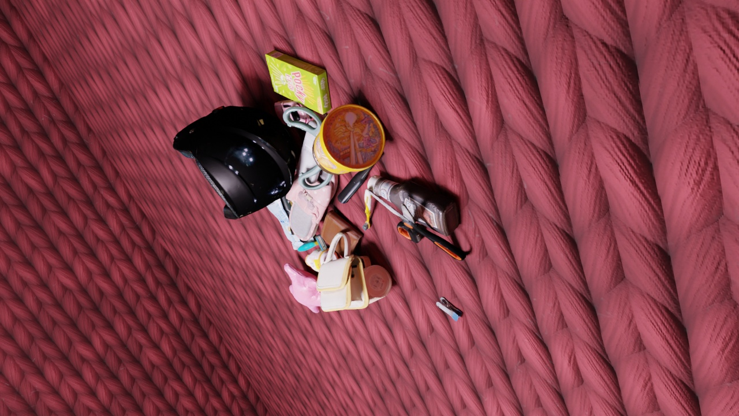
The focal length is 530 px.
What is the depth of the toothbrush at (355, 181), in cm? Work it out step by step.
Opposite edges: (373, 164), (341, 203)
Real size across the view ≈ 10.3 cm
Apparent size = sqrt((373 - 341)^2 + (203 - 164)^2) = 50 px
Depth = focal length * real size / apparent size = 530 * 10.3 / 50 = 109.2 cm
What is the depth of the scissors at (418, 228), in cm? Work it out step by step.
Opposite edges: (370, 190), (451, 256)
Real size across the view ≈ 18.8 cm
Apparent size = sqrt((451 - 370)^2 + (256 - 190)^2) = 104 px
Depth = focal length * real size / apparent size = 530 * 18.8 / 104 = 95.8 cm
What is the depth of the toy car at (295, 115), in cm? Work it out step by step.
Opposite edges: (276, 113), (313, 119)
Real size across the view ≈ 7.9 cm
Apparent size = sqrt((313 - 276)^2 + (119 - 113)^2) = 37 px
Depth = focal length * real size / apparent size = 530 * 7.9 / 37 = 113.2 cm
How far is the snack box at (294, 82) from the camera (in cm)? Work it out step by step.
Opposite edges: (265, 54), (331, 108)
Real size across the view ≈ 16.8 cm
Apparent size = sqrt((331 - 265)^2 + (108 - 54)^2) = 85 px
Depth = focal length * real size / apparent size = 530 * 16.8 / 85 = 104.8 cm
